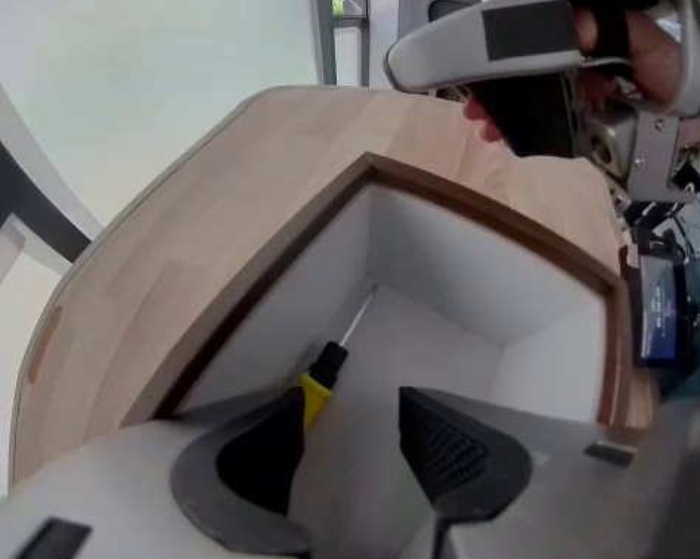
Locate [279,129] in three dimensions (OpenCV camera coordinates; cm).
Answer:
(-11.1, -23.8, 30.5)

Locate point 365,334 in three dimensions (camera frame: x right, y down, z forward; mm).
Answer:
(10, 37, 147)

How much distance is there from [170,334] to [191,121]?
0.875 metres

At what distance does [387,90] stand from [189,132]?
70.8cm

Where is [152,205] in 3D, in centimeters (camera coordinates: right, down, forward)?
(-26.1, -9.7, 23.2)

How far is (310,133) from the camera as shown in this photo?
0.289m

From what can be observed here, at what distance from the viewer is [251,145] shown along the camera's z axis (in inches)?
11.14

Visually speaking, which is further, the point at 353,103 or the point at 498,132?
the point at 353,103

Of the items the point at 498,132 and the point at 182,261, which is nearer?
the point at 498,132

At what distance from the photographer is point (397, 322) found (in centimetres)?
14.9

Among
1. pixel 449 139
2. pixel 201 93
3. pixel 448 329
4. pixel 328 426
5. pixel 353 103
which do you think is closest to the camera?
pixel 328 426

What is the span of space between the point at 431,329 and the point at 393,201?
0.095 metres

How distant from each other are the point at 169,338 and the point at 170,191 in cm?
21.7

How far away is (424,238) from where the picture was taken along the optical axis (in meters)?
0.101

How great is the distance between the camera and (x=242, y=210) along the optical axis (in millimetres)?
211

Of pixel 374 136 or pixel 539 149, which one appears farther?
pixel 374 136

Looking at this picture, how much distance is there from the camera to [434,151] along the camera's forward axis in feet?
0.858

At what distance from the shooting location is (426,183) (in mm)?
82

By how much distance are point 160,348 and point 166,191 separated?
0.749ft

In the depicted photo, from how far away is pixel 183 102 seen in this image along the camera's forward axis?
54.2 cm

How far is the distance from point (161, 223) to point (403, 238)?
0.271 meters

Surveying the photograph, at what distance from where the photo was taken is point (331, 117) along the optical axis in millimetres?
319

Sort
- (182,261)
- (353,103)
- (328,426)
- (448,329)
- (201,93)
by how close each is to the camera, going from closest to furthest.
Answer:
1. (328,426)
2. (448,329)
3. (182,261)
4. (353,103)
5. (201,93)
